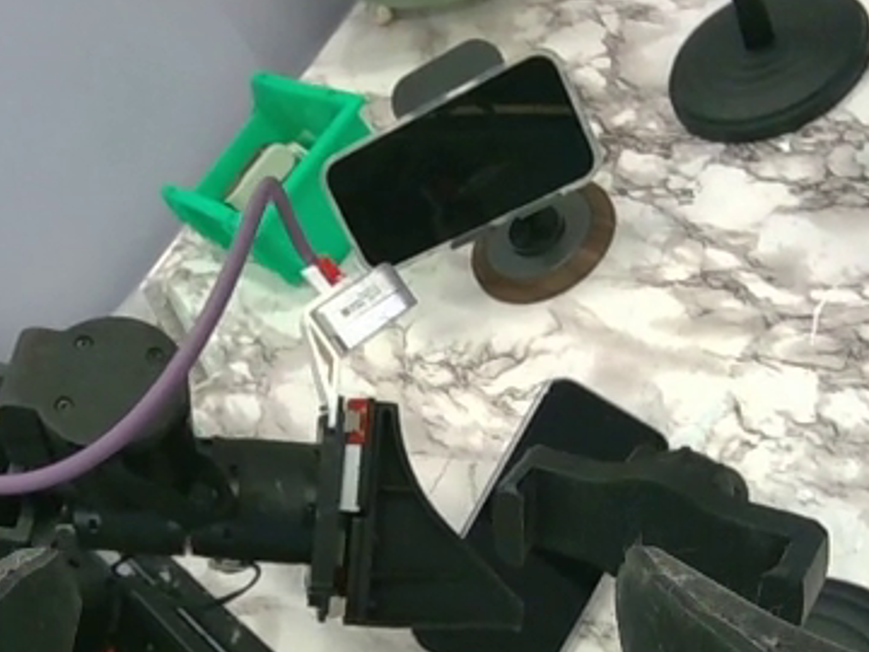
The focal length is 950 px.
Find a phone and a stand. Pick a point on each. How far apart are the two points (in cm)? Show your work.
Phone: pixel (496, 150), depth ≈ 51.4 cm
Stand: pixel (773, 56), depth ≈ 53.6 cm
Gap across the image ≈ 17.3 cm
Depth gap = 53.6 - 51.4 = 2.2 cm
Straight-line distance = sqrt(gap across the image^2 + depth gap^2) = sqrt(17.3^2 + 2.2^2) = 17.4 cm
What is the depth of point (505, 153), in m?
0.51
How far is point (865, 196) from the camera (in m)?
0.49
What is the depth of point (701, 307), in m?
0.51
